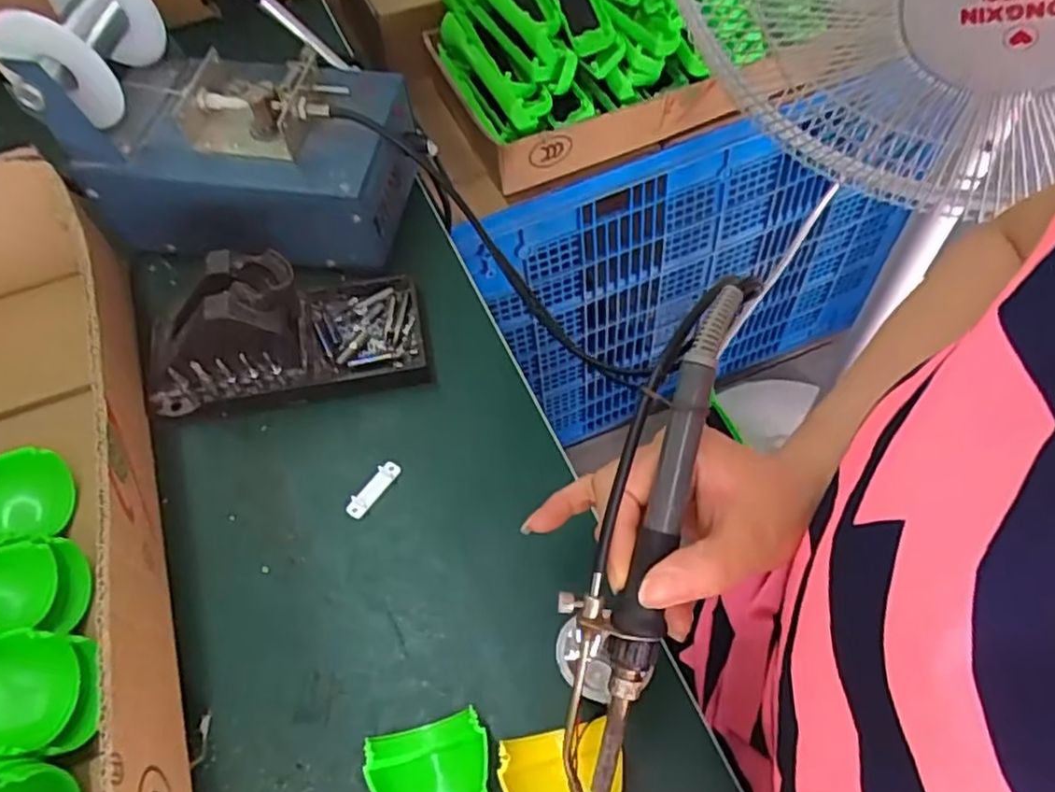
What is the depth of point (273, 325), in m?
0.369
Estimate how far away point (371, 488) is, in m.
0.387
